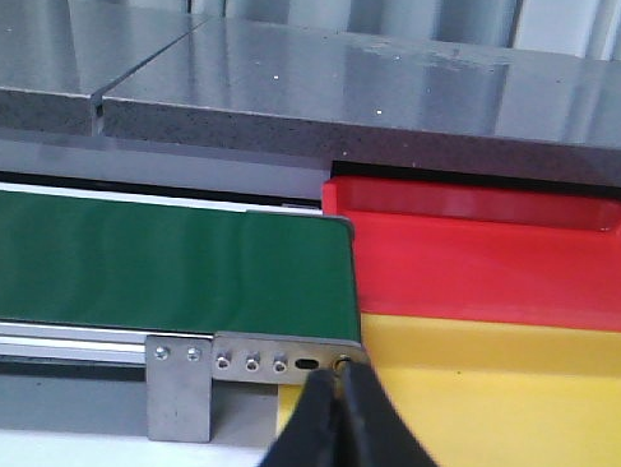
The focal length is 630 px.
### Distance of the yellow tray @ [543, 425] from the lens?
15 inches.

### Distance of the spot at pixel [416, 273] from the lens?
21 inches.

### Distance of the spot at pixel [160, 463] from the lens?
13 inches.

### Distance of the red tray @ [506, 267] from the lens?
22 inches.

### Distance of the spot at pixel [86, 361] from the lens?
13 inches.

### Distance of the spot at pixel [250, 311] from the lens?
13 inches.

